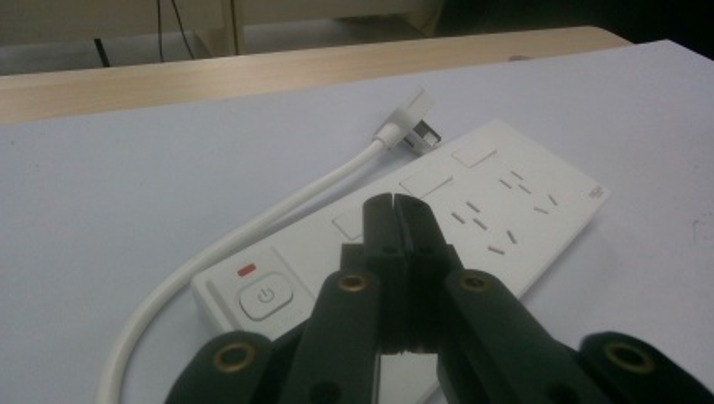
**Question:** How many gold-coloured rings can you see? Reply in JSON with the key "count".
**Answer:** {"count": 4}

**Question:** What's the distance to the spot at pixel (x=613, y=249) from the camera position?
**Answer:** 21.4 centimetres.

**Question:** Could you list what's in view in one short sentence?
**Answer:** I can see a white power strip with its cord and plug, a pale tabletop with a wooden surface behind it, and a black gripper.

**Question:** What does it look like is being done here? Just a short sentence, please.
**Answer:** A black gripper seems to be reaching towards a white power strip on a table.

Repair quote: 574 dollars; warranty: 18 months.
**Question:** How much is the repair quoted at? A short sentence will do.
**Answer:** The repair is quoted at 574 dollars.

**Question:** Depth to the spot at pixel (x=376, y=167), please.
**Answer:** 23.4 centimetres.

**Question:** By how much does the camera's distance to the plug located at (x=416, y=122) exceed its distance to the strip located at (x=506, y=209)?
**Answer:** 3.7 centimetres.

